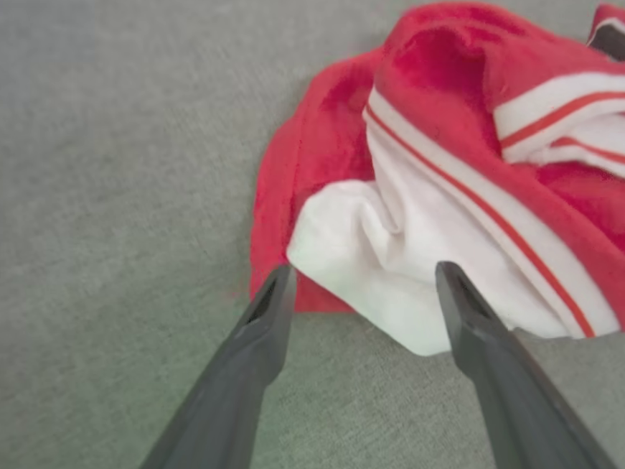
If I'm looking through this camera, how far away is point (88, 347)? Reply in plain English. The depth is 13.8 cm.
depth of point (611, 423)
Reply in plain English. The camera is 15.8 cm from point (611, 423).
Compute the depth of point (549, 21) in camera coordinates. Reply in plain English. I'd estimate 19.9 cm.
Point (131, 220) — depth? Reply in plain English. Point (131, 220) sits about 14.7 cm away.
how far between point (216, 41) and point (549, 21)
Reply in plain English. Around 20.4 cm, point to point.
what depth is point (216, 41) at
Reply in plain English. It's roughly 16.8 cm from the lens.
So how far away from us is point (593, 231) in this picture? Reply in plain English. Roughly 10.4 cm from the viewpoint.
